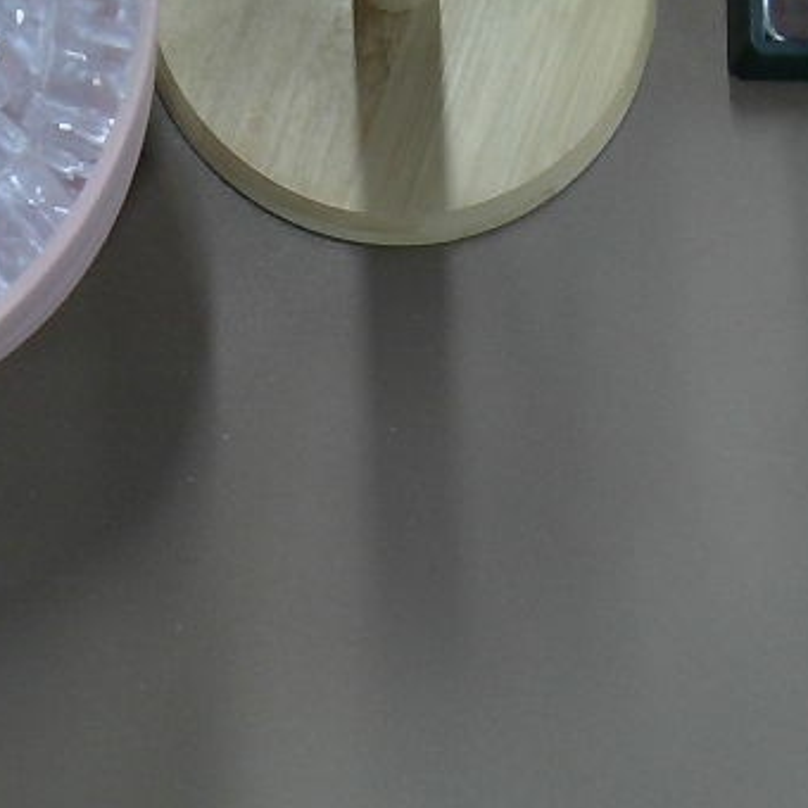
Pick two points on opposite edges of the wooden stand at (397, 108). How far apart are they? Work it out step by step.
True size ≈ 13.2 cm
Endpoints: (169, 108), (626, 108)
Size in the image = 626 - 169 = 457 px
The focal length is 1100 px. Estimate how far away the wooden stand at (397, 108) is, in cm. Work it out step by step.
Distance from the camera = focal length · true size / size in the image = 1100 · 13.2 / 457 = 31.8 cm
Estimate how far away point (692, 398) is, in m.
0.324
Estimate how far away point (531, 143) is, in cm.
31.5
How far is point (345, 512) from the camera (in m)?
0.318
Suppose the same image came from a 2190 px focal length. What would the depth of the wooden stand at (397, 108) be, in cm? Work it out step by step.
Distance from the camera = focal length · true size / size in the image = 2190 · 13.2 / 457 = 63.3 cm
